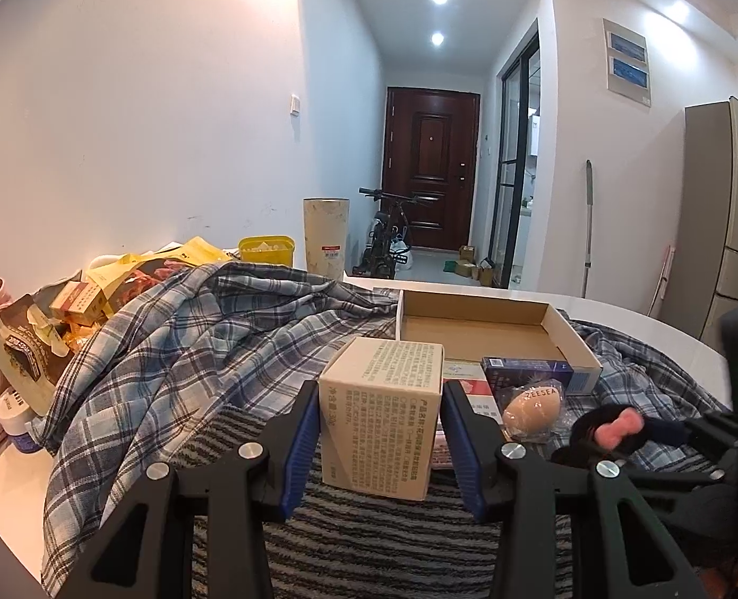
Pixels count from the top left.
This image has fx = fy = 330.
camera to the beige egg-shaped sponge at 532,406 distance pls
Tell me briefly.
Somewhere near 9.4in.
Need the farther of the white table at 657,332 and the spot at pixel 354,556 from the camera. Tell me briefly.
The more distant is the white table at 657,332.
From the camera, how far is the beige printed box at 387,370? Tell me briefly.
Roughly 4.3in.
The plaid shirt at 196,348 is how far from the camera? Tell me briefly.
That's 12.4in.
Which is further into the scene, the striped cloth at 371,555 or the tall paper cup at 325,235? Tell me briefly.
My answer is the tall paper cup.
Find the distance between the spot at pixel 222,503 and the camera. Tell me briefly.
I'd estimate 2.1in.
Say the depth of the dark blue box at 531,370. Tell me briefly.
Around 11.0in.
